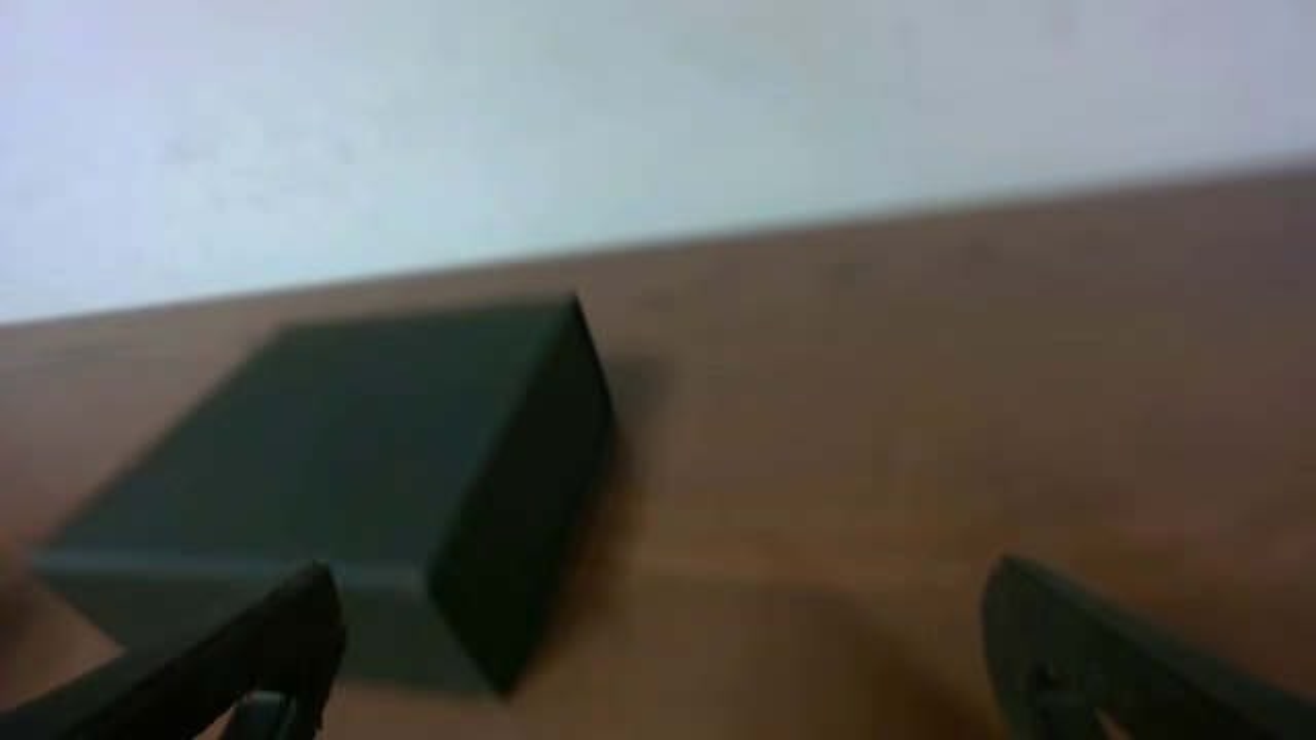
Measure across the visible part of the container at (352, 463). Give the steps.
Real size ≈ 21.8 cm
Edge pixels: (142, 455), (590, 503)
Apparent size = √((590 − 142)² + (503 − 455)²) = 451 px
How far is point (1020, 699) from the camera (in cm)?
8.6
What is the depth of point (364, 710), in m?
0.273
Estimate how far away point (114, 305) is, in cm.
84.5
